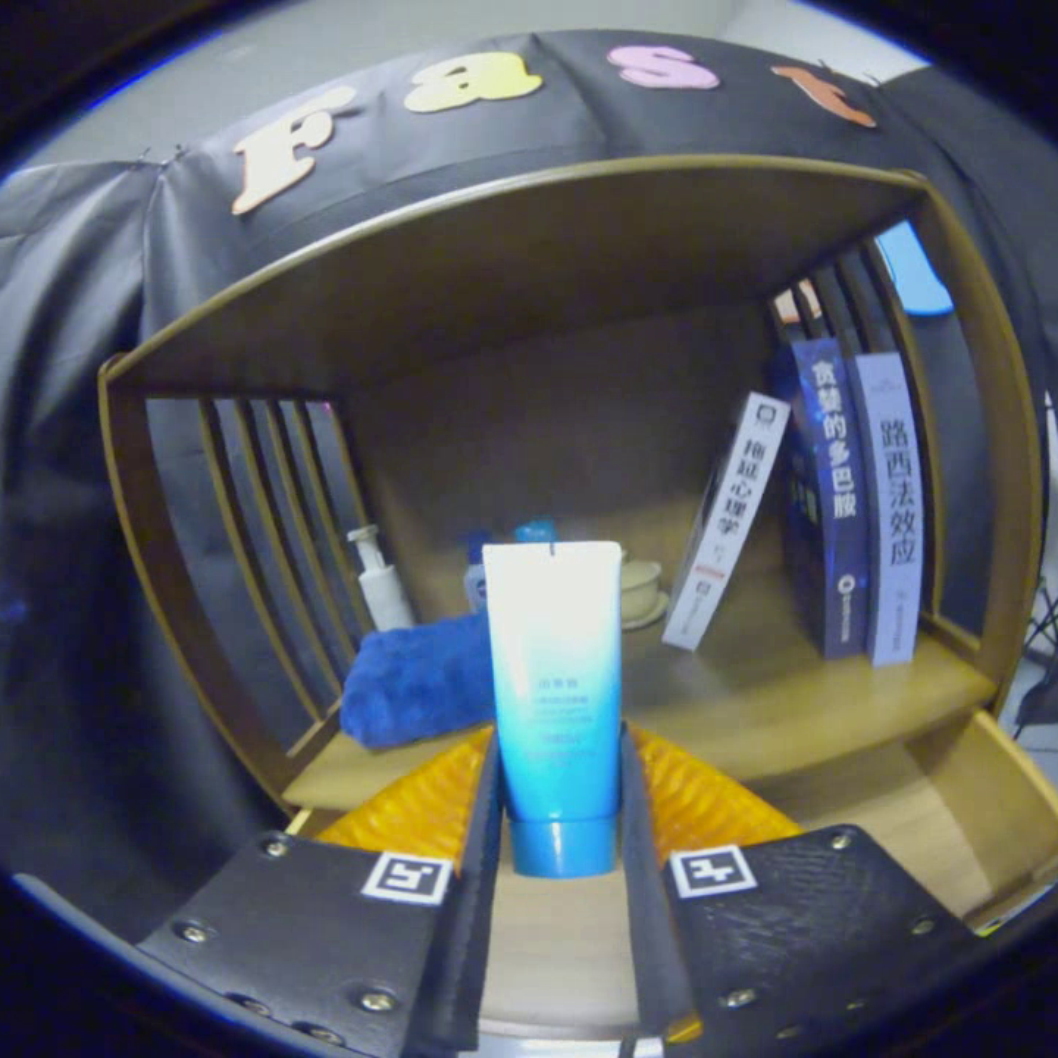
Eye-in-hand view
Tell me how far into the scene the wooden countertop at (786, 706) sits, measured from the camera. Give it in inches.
Around 11.7 in.

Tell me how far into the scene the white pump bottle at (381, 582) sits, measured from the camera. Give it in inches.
Around 19.4 in.

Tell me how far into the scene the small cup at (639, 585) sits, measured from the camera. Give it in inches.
Around 18.1 in.

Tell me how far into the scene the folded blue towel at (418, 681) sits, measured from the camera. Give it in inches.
Around 13.9 in.

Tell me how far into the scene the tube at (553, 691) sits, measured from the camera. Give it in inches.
Around 4.6 in.

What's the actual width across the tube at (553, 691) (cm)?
roughly 3.2 cm

